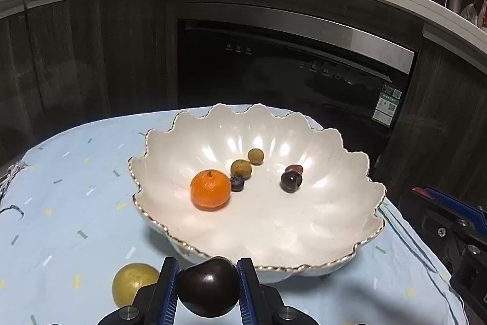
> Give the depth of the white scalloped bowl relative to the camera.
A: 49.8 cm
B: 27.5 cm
B
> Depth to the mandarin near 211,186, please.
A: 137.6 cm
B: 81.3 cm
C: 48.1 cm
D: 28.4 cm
D
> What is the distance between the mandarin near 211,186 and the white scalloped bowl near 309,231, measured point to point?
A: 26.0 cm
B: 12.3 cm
B
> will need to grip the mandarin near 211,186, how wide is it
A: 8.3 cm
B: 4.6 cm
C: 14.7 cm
B
